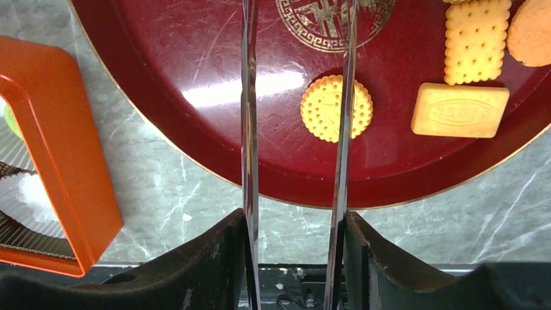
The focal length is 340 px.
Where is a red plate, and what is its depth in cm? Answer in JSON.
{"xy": [162, 32], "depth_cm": 21.9}
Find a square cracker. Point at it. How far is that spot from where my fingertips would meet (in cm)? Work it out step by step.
Where the fingertips would meet: pixel (296, 216), depth ~ 14.9 cm
Square cracker: pixel (478, 24), depth ~ 18.6 cm
Ahead = object depth - fingertip depth = 18.6 - 14.9 = 3.7 cm
Right of the fingertips ~ 10.0 cm
Down from the fingertips ~ -10.2 cm
Distance = sqrt(ahead**2 + right**2 + down**2) = sqrt(3.7**2 + 10.0**2 + (-10.2)**2) = 14.8 cm
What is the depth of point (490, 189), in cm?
27.2
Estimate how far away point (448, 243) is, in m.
0.32
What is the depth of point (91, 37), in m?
0.20
